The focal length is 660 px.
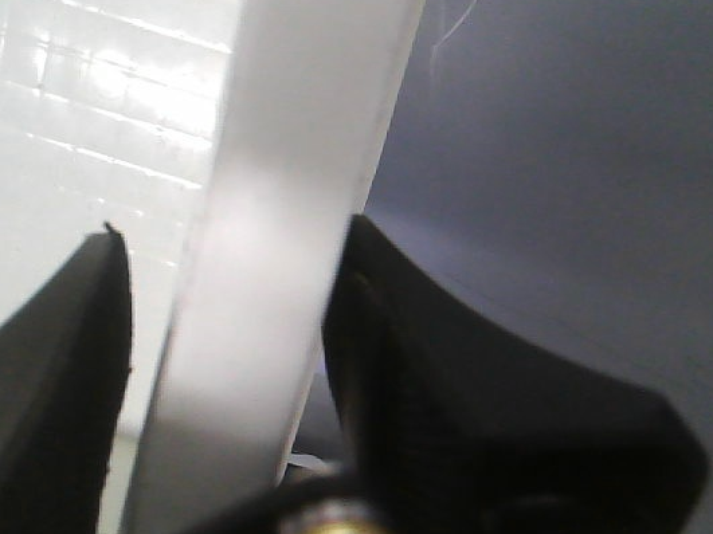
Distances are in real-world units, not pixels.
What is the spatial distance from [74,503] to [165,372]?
0.064 feet

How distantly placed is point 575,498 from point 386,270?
0.051 m

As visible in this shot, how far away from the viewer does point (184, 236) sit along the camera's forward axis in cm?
27.5

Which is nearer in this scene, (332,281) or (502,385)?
(502,385)

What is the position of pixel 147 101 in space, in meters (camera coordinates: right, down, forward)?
(-0.083, -0.066, 0.262)

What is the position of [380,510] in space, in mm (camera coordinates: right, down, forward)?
(2, 25, 67)

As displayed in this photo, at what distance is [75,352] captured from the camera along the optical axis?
3.32 inches

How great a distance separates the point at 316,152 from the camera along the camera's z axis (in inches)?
3.38

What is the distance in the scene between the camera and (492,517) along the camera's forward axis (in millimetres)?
59

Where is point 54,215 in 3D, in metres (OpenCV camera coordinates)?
(-0.124, -0.021, 0.274)

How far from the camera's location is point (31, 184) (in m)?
0.272

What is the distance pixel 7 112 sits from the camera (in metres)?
0.266

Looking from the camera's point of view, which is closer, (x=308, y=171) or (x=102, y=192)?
(x=308, y=171)

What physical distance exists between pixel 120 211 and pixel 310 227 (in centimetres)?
20.7

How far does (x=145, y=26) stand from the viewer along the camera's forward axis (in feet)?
0.835

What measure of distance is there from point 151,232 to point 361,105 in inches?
8.24

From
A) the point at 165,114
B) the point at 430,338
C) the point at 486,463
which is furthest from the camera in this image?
the point at 165,114

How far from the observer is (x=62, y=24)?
10.08 inches

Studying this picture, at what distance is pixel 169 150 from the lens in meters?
0.267

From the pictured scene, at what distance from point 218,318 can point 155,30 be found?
0.200 m

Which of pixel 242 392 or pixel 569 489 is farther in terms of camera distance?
pixel 242 392

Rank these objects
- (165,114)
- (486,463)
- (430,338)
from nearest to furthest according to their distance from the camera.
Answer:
1. (486,463)
2. (430,338)
3. (165,114)
